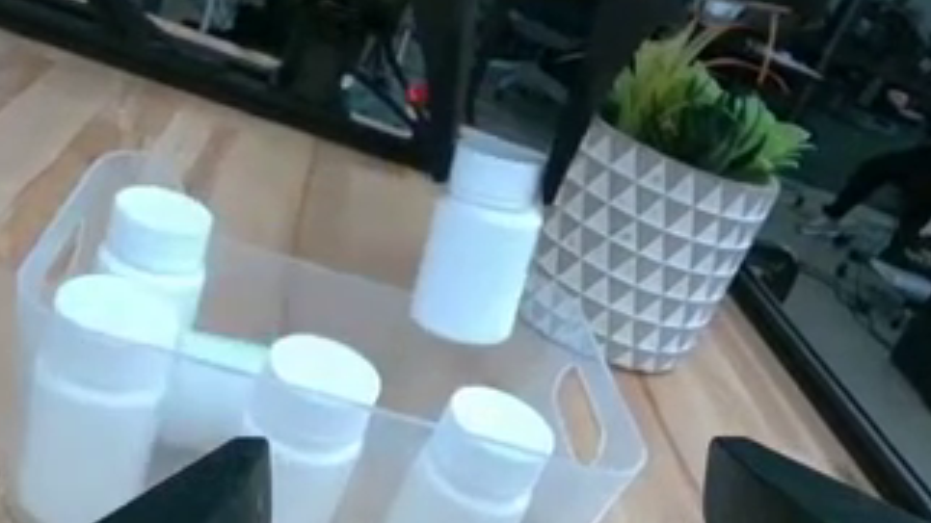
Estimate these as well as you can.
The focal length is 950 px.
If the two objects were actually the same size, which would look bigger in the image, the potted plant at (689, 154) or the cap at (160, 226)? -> The cap
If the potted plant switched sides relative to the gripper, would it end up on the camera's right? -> No
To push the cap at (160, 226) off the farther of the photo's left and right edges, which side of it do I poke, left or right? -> Left
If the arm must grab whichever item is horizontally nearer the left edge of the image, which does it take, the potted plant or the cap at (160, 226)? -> The cap
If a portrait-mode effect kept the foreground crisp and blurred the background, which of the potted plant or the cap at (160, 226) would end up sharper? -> The cap
